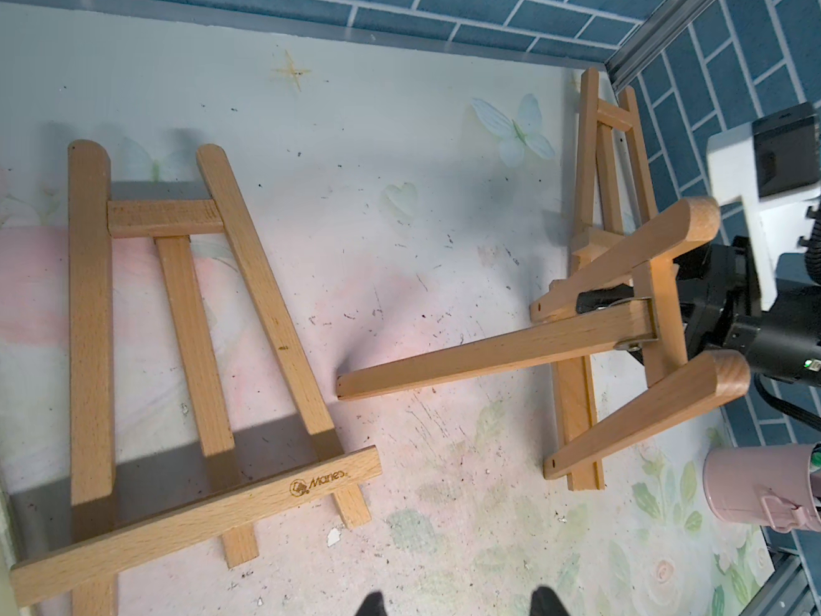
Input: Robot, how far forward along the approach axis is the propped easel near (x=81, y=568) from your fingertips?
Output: 89 millimeters.
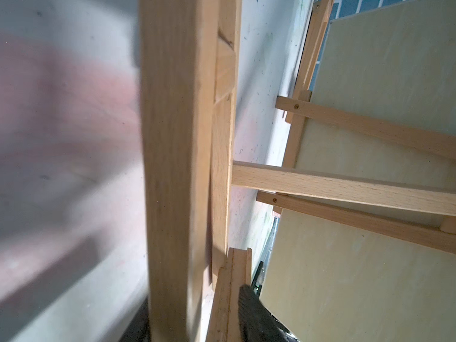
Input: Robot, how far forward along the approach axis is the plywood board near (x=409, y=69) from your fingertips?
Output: 174 millimeters.
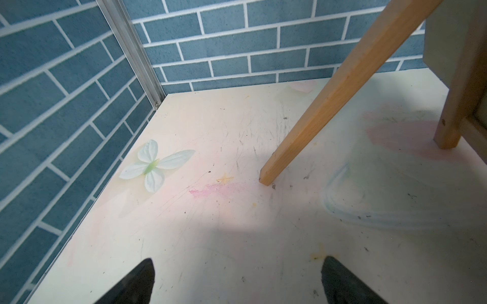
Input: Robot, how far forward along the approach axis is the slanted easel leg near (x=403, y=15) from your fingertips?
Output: 40 millimeters.
